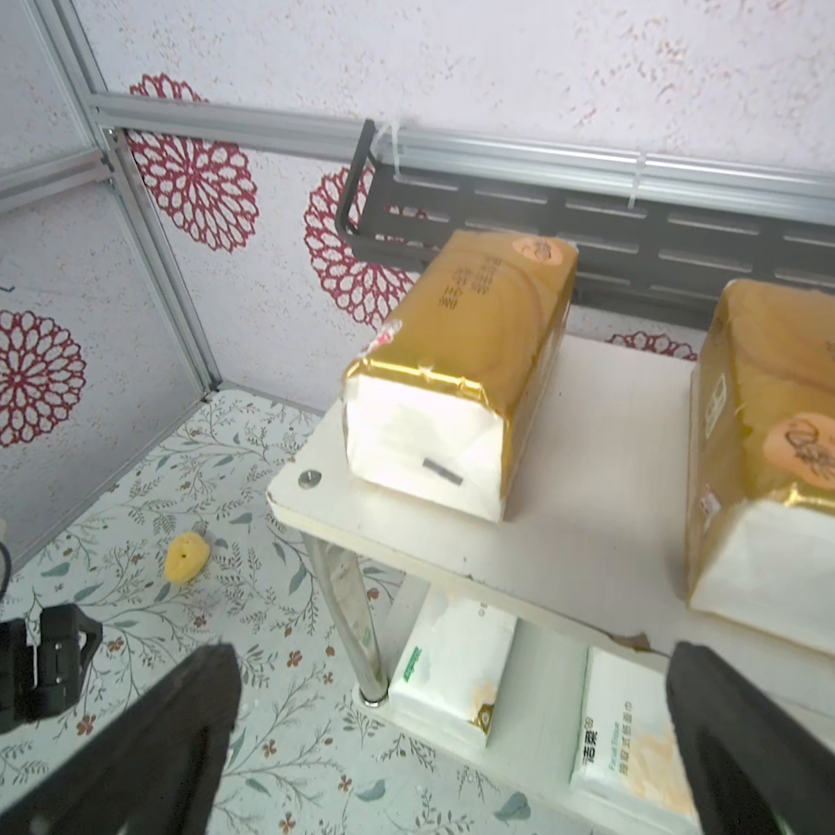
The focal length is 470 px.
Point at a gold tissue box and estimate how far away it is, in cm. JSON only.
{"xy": [446, 380], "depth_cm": 19.2}
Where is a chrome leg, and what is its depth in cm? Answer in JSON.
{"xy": [335, 563], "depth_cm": 29.3}
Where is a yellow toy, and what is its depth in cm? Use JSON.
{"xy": [186, 558], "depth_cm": 59.1}
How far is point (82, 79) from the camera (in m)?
0.582
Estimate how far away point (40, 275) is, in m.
0.617
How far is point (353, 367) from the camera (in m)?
0.204
